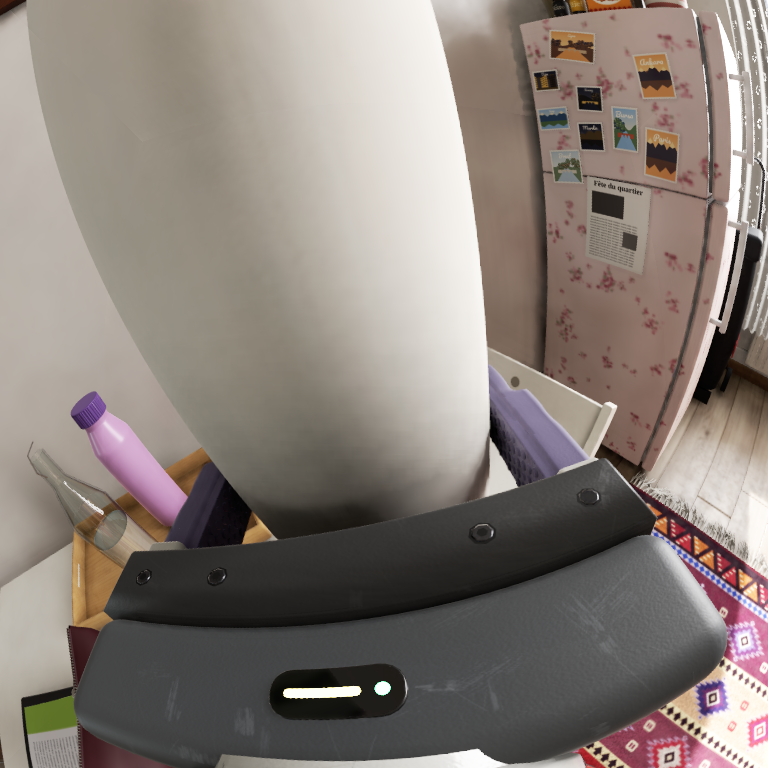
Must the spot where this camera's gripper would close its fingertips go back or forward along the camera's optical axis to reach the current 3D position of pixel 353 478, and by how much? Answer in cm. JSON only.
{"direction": "back", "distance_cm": 8.4}

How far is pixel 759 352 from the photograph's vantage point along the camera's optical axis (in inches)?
45.62

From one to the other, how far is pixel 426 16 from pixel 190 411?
0.086 metres

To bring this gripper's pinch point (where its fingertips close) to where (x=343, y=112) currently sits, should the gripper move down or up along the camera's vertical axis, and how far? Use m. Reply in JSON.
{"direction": "up", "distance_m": 0.047}

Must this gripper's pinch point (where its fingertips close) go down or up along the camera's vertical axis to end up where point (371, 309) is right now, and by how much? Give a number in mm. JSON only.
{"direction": "up", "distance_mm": 24}

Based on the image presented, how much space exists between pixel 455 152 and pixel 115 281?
6.3cm

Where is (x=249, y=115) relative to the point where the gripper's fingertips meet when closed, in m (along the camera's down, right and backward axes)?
(-0.044, -0.007, 0.121)

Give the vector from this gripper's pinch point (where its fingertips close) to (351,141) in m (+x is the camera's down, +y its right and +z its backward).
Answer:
(-0.043, 0.005, 0.114)

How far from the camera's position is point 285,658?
4.0 cm

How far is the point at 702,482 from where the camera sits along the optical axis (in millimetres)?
1043

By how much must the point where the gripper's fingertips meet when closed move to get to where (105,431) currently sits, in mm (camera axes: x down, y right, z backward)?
(63, -437, -298)

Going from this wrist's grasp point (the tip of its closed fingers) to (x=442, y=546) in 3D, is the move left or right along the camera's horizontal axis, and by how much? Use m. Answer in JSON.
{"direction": "right", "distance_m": 0.019}

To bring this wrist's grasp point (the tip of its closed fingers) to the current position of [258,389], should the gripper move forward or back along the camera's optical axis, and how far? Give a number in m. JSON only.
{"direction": "back", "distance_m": 0.099}

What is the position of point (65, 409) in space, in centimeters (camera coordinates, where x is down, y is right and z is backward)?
(5.5, -68.1, -55.2)

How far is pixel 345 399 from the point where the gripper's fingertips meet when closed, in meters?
0.095

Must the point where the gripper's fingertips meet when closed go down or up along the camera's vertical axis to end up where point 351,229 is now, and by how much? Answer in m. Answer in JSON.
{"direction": "up", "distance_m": 0.033}

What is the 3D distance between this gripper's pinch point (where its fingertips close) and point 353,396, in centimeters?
9.5

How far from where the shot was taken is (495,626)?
0.039 metres

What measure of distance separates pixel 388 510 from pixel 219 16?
9.2cm

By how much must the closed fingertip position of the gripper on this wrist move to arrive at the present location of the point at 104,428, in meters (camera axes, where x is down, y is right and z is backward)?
(0.059, -0.438, -0.297)
